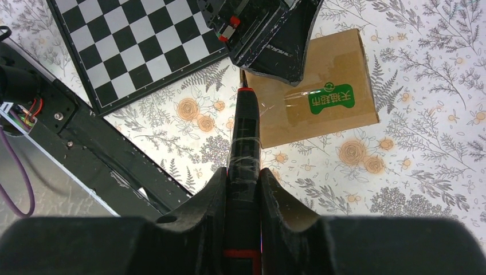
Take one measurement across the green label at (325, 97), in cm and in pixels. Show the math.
Physical size ≈ 4.2 cm
Endpoints: (309, 101), (353, 92)
Apparent size = sqrt((353 - 309)^2 + (101 - 92)^2) = 45 px
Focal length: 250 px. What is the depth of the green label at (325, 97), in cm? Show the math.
Distance from the camera = focal length * physical size / apparent size = 250 * 4.2 / 45 = 23.3 cm
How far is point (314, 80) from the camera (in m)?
0.238
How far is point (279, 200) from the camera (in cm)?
9.0
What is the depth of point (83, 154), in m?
0.464
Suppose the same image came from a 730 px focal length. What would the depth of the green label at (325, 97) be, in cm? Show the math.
Distance from the camera = focal length * physical size / apparent size = 730 * 4.2 / 45 = 68.1 cm
